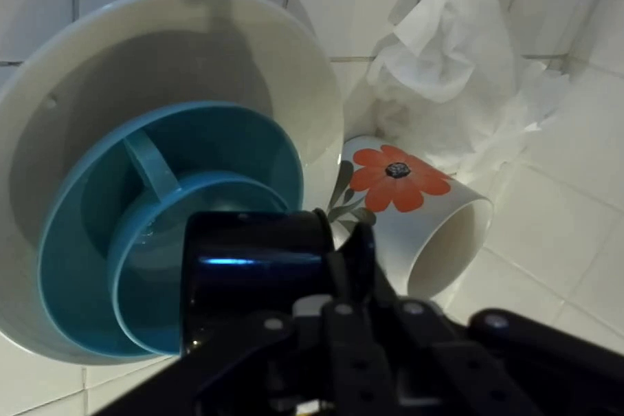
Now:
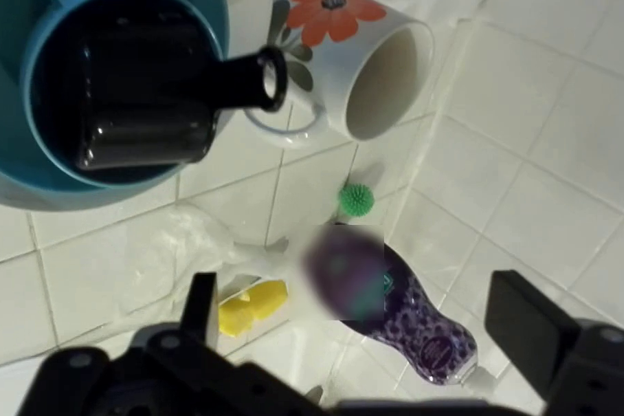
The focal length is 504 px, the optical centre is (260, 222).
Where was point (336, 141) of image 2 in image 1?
hidden
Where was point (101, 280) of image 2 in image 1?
hidden
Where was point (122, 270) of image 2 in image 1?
hidden
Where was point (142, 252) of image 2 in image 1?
hidden
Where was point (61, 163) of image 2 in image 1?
[136, 337]
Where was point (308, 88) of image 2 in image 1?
hidden
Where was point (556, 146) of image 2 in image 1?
[601, 292]
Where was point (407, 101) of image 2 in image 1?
[463, 262]
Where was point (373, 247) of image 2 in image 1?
hidden
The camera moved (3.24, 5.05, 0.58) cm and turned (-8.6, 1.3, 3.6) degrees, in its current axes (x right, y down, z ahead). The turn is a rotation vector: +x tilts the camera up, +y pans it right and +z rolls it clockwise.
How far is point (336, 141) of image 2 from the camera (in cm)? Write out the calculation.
In image 1: hidden, so can't triangulate
Depth ≈ 51.3 cm
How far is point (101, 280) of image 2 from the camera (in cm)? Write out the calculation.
In image 1: hidden, so can't triangulate
Depth ≈ 40.8 cm
